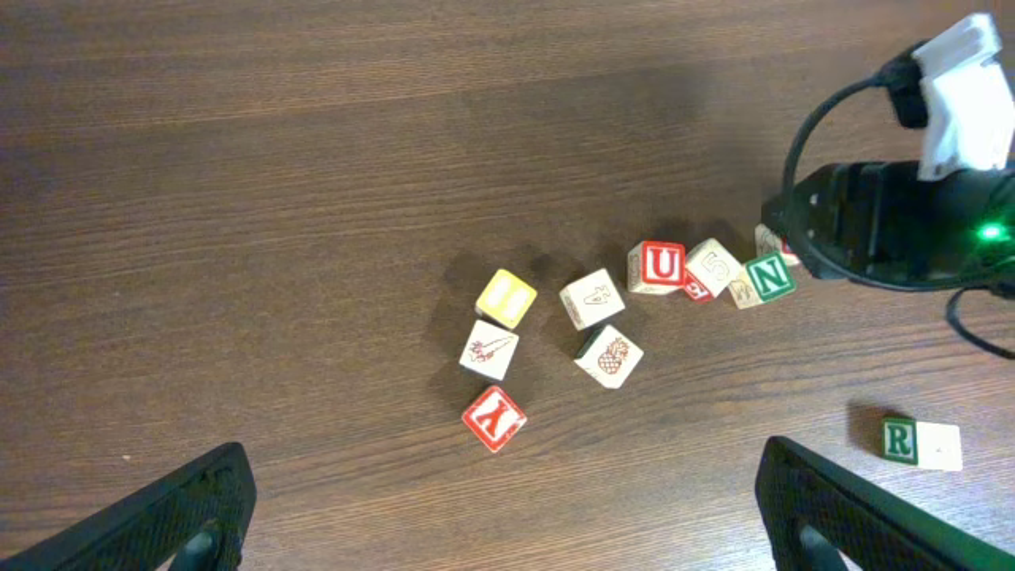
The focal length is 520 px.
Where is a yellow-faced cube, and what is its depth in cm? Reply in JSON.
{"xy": [505, 300], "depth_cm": 33.7}
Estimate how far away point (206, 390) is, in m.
0.34
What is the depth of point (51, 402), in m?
0.33
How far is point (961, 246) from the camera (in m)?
0.25
